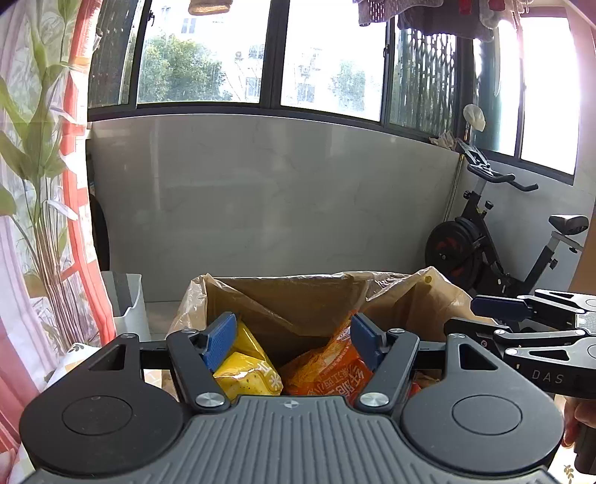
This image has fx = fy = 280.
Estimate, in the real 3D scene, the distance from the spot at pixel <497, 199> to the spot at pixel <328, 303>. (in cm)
about 173.6 cm

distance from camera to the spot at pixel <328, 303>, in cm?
about 32.7 cm

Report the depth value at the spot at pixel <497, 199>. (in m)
about 1.423 m

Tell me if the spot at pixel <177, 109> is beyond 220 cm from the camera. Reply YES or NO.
NO

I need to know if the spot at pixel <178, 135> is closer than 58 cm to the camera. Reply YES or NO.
NO

